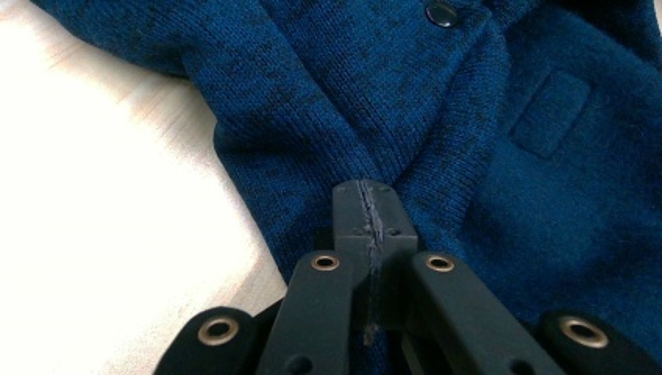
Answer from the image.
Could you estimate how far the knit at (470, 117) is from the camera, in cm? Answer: 12.1 centimeters
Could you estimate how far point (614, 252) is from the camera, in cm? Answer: 11.3 centimeters
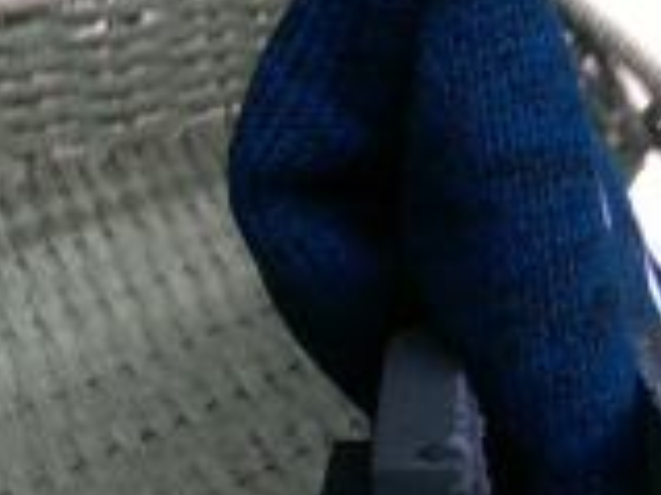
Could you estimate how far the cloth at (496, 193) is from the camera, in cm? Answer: 8.7 centimeters
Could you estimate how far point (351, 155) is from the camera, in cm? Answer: 11.3 centimeters
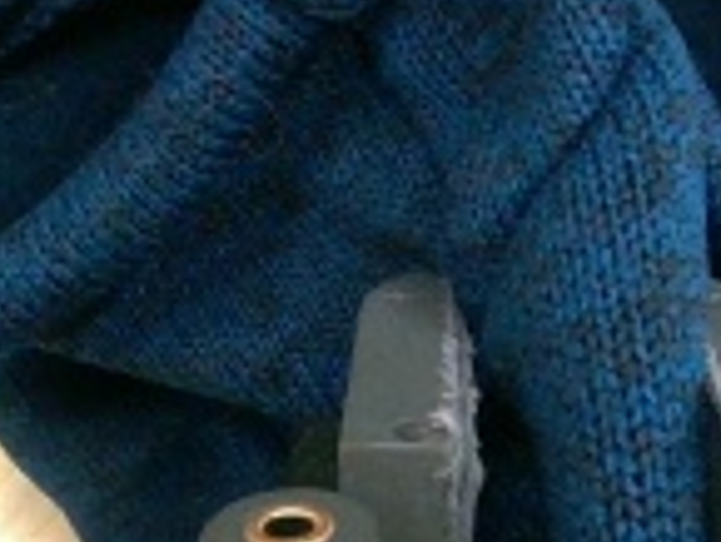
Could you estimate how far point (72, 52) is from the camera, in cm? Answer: 11.3 centimeters
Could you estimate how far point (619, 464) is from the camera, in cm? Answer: 8.1 centimeters
